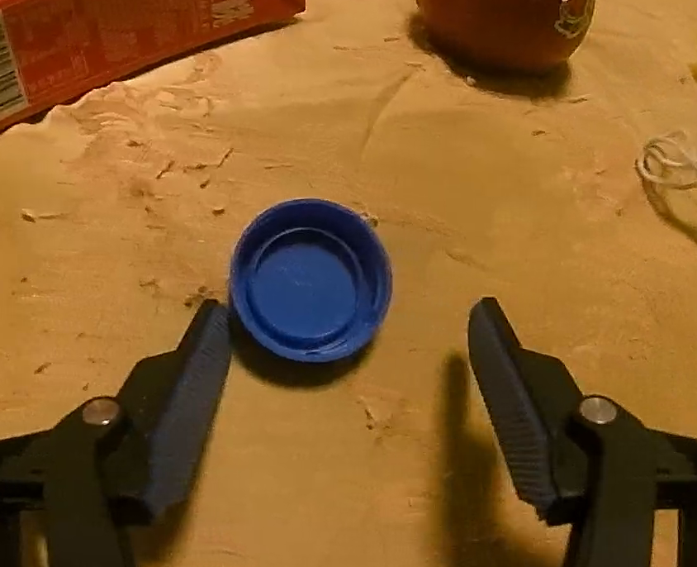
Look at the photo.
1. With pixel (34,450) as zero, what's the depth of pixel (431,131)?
It's 8.3 centimetres farther away.
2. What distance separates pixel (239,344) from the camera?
11.2 centimetres or so.
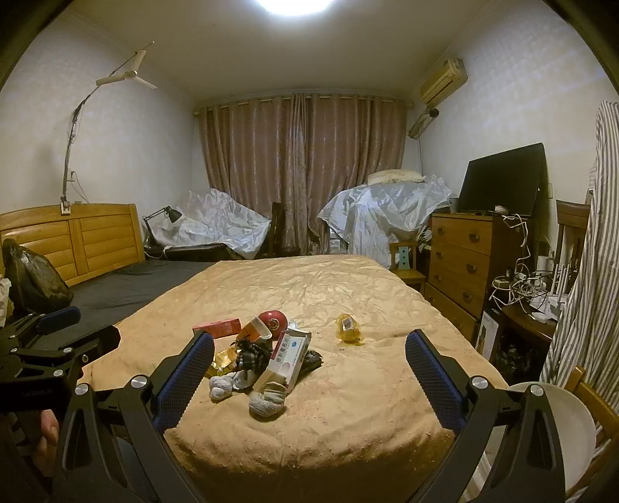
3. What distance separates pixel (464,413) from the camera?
5.8 centimetres or so.
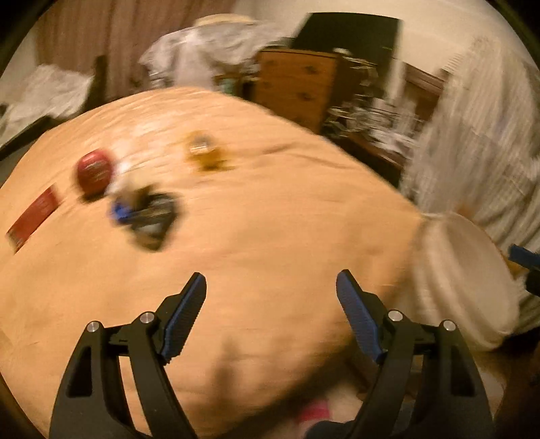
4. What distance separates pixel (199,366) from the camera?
11.9 centimetres or so.
